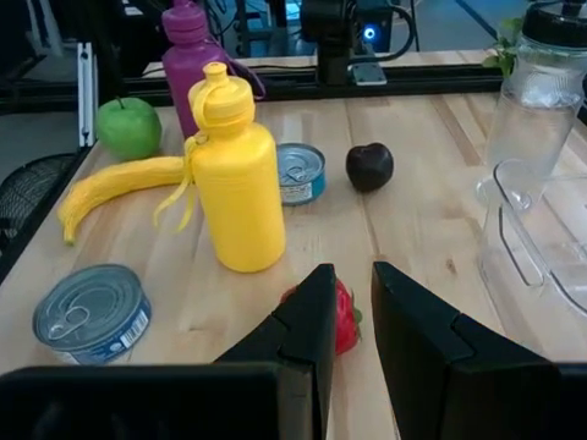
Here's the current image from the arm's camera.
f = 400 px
Counting the small tuna can at (93, 313) and the yellow plastic squeeze bottle at (231, 148), how many lie further right in the image than the yellow plastic squeeze bottle at (231, 148): none or one? None.
Poking the small tuna can at (93, 313) so it drifts away from the round lid at (565, 23): right or left side, as the camera sees it? Right.
Suppose the picture is reflected across a vertical line. Would the round lid at (565, 23) then sit to the right or left of the yellow plastic squeeze bottle at (231, 148)? Left.
In OpenGL-style texture coordinates with v = 0 at the bottom of the image, which has the smaller v, the round lid at (565, 23) or the small tuna can at (93, 313)? The small tuna can.
With y measured upward from the image's bottom edge, which of the small tuna can at (93, 313) or the yellow plastic squeeze bottle at (231, 148) comes first when sorting by y descending? The yellow plastic squeeze bottle.
